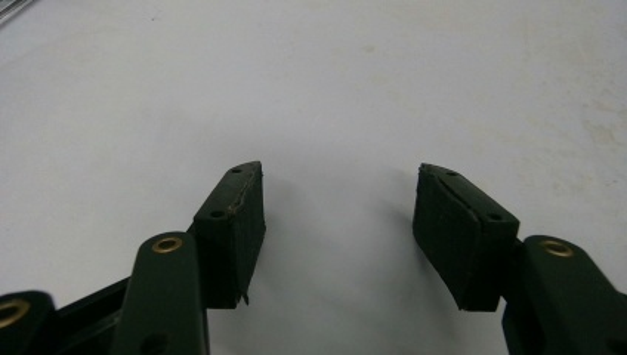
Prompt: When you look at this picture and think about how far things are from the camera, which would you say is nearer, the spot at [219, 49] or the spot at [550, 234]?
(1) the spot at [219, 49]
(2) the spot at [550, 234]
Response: 2

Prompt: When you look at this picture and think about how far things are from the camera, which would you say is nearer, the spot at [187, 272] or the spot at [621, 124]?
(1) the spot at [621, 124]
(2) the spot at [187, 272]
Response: 2

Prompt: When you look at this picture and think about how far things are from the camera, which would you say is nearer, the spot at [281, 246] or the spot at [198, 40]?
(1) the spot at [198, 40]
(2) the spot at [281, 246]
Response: 2

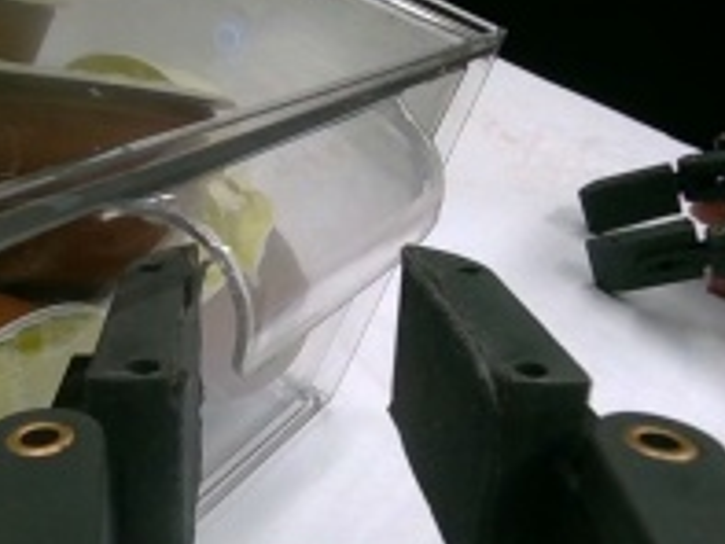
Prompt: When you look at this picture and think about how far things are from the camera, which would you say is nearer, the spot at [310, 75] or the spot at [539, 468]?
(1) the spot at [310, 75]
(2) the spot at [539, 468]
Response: 2

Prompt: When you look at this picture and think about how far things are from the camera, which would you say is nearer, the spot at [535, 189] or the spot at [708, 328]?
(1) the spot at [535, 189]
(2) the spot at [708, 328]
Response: 2

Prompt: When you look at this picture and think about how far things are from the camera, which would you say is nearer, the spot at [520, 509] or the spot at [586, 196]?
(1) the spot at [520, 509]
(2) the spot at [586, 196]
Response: 1

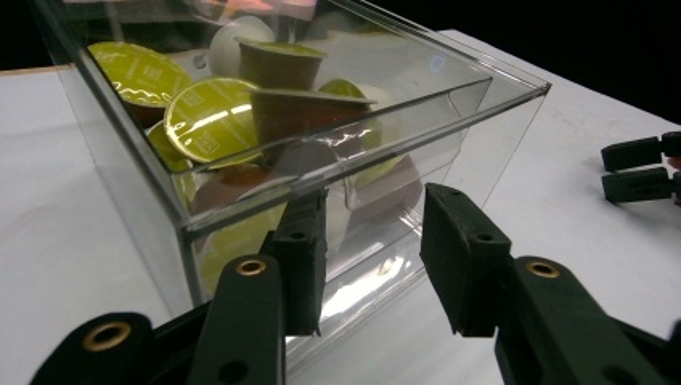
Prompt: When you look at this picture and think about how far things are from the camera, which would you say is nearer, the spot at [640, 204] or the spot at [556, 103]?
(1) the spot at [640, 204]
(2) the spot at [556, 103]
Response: 1

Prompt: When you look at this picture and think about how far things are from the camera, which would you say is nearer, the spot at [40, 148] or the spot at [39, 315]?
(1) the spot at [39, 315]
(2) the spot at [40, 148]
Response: 1

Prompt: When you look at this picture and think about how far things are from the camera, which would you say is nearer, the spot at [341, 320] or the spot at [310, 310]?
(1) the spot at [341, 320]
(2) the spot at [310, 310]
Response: 2

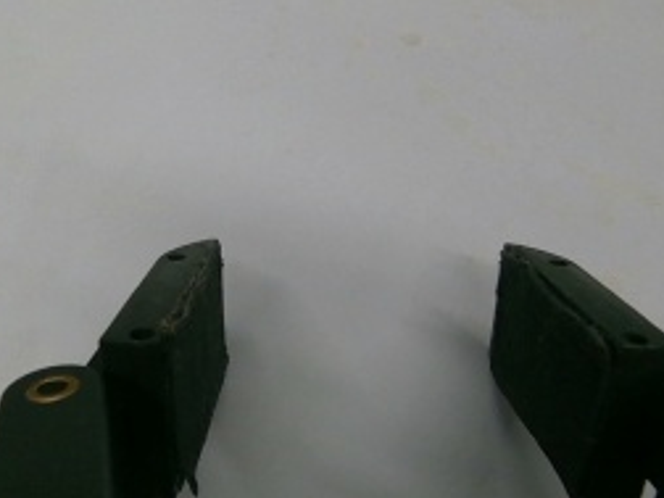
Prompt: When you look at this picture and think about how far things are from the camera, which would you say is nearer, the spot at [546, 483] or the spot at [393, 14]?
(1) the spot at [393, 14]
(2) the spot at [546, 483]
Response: 2

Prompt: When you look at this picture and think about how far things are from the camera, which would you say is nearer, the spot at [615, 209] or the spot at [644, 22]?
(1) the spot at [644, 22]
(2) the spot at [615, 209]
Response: 2

